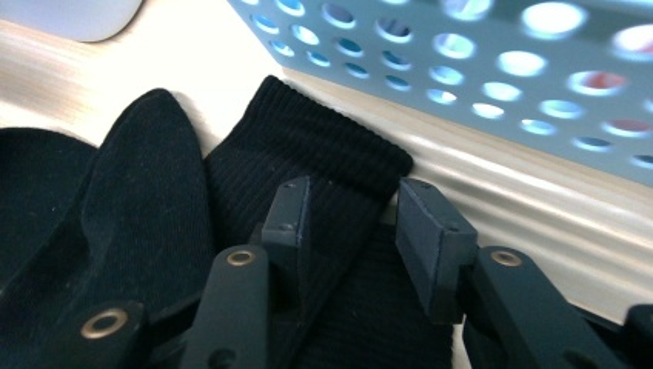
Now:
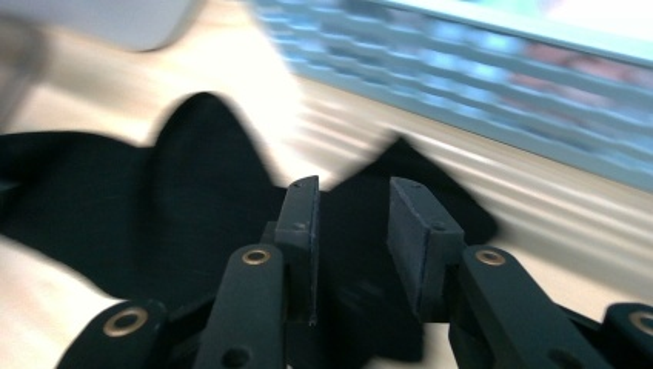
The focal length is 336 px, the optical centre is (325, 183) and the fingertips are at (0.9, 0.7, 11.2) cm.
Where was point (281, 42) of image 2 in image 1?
[263, 27]
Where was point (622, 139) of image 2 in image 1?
out of view
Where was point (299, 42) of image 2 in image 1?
[282, 26]
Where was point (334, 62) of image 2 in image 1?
[324, 50]
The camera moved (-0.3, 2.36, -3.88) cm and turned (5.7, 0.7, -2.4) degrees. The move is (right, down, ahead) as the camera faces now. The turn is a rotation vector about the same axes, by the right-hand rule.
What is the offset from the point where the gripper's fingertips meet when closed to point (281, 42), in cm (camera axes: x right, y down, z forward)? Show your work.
In image 1: (263, 27)
Lens distortion: small
Without the rotation = (263, 27) rotated by (-5.7, -0.7, 2.4) degrees = (267, 63)
Shift in y = 63 - 42 = 21 px
Pixels from centre = 63 - 183 = -120 px
Depth = (focal length * move down - pixels from centre * move ahead) / shift = (336 * 2.36 - (-120) * (-3.88)) / 21 = (792.96 - 465.6) / 21 = 327.36 / 21 = 15.6 cm
Right of the camera = (x - centre x) * depth / focal length = (281 - 325) * 15.6 / 336 = -2.0 cm
Down from the camera = (y - centre y) * depth / focal length = (42 - 183) * 15.6 / 336 = -6.5 cm
Offset = (right, down, depth) - fingertips = (-2.0, -6.5, 15.6) - (0.9, 0.7, 11.2) = (-2.9, -7.2, 4.4) cm
Between the fingers? no
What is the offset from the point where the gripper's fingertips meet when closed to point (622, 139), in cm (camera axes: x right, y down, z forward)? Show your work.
In image 1: out of view, so can't triangulate
Estimated depth ≈ 11.8 cm
Right of the camera = (x - centre x) * depth / focal length = (622 - 325) * 11.8 / 336 = 10.4 cm
Down from the camera = (y - centre y) * depth / focal length = (139 - 183) * 11.8 / 336 = -1.5 cm
Offset = (right, down, depth) - fingertips = (10.4, -1.5, 11.8) - (0.9, 0.7, 11.2) = (9.5, -2.2, 0.6) cm
Between the fingers? no
